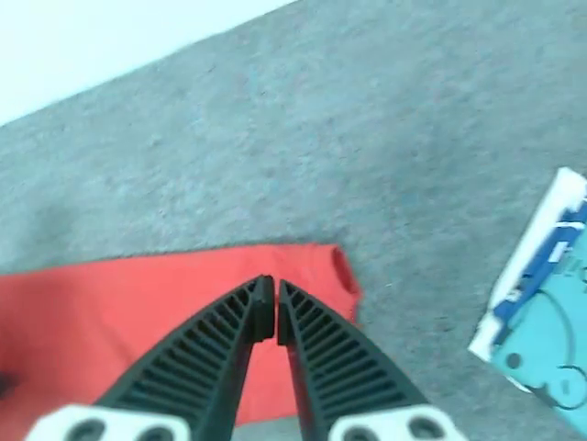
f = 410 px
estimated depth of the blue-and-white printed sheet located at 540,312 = 29 cm
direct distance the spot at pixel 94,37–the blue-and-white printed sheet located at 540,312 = 45 cm
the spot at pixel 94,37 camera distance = 40 cm
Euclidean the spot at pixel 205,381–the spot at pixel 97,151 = 38 cm
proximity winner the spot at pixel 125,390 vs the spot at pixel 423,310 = the spot at pixel 125,390
